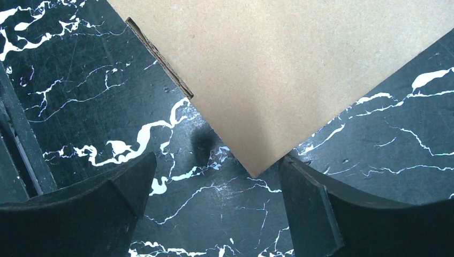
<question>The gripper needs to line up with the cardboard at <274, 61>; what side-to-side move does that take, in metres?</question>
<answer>0.034 metres right.</answer>
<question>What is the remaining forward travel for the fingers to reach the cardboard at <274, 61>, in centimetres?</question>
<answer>About 2.8 centimetres.</answer>
